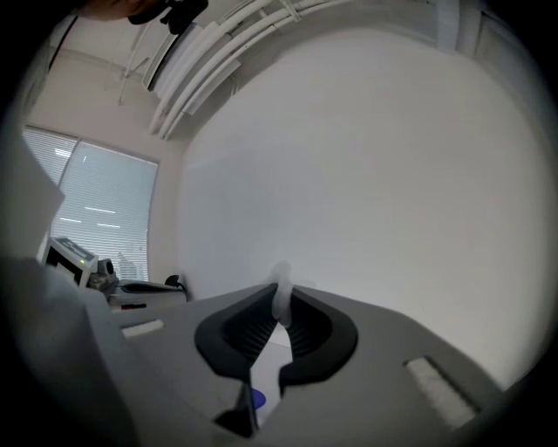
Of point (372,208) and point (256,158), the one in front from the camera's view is point (372,208).
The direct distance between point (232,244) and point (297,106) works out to 74.3 cm.
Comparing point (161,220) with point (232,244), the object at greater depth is point (161,220).
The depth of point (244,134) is 67.6 cm.
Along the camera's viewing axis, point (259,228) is 54.3 cm out.
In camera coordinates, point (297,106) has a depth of 49.8 cm.
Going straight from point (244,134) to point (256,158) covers 24.1 cm.
